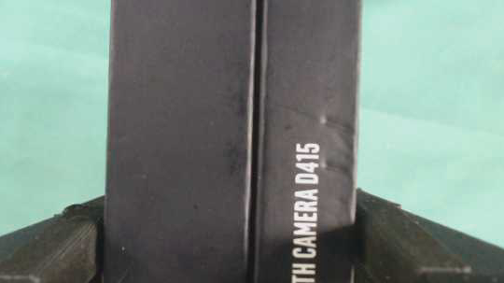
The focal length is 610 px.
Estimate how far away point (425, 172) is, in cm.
44.4
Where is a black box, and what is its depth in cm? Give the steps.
Position in the image: (178, 148)
Edges: (108, 156), (250, 159)
Size in pixels = √((250 − 108)² + (159 − 156)²) = 142 px
Actual size ≈ 2.4 cm
Depth = focal length × actual size / size in pixels = 610 × 2.4 / 142 = 10.3 cm
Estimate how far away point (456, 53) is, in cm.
42.4
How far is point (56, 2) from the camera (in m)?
0.43
